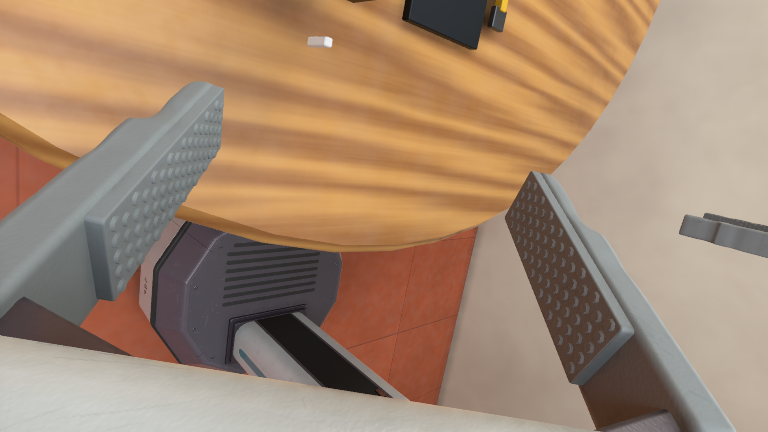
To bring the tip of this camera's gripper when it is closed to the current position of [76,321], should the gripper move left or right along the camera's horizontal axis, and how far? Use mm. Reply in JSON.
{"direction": "left", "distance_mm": 56}

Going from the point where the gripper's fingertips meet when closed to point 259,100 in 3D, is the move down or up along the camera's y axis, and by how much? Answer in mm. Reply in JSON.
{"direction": "up", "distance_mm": 99}

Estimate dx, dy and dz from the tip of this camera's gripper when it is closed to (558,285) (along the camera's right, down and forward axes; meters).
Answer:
(0.051, 0.039, -0.028)

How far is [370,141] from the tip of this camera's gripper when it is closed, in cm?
40.9

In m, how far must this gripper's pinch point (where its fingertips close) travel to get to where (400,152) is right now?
0.450

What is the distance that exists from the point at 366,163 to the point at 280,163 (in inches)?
4.96

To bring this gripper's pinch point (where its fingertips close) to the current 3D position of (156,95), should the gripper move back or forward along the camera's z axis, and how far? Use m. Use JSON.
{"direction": "forward", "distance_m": 0.221}

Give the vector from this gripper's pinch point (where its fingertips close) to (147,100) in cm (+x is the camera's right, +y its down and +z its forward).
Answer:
(-20.3, -8.0, 21.8)

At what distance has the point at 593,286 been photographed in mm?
103

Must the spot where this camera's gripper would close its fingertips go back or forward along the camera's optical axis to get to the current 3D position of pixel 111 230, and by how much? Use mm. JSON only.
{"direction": "back", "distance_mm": 68}

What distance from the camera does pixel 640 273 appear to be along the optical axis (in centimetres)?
166.3

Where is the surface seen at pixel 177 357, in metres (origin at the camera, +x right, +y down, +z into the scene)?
(-0.527, 0.361, 1.071)

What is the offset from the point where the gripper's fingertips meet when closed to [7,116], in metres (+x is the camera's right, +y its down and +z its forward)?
(-0.272, -0.053, 0.160)

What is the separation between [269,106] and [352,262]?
4.091 ft

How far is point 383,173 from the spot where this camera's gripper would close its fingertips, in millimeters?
434

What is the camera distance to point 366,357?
1873mm

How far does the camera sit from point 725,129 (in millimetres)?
1464

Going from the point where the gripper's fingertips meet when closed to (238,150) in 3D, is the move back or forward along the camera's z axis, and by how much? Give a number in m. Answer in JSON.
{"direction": "forward", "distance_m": 0.285}

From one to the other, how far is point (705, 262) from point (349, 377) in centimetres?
138.3

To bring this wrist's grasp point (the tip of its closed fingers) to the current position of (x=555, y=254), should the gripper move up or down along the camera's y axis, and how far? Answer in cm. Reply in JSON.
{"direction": "down", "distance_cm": 3.1}
